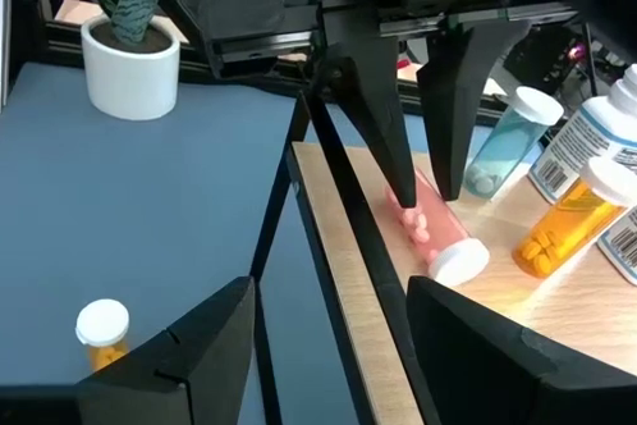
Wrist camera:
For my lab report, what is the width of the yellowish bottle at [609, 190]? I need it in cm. 2.2 centimetres
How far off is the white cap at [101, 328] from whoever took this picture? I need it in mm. 226 millimetres
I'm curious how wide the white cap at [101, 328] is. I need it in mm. 26 millimetres
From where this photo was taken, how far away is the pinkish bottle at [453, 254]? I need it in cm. 17.9 centimetres
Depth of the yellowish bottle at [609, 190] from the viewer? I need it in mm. 168 millimetres
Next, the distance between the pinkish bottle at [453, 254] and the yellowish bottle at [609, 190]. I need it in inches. 2.6 inches
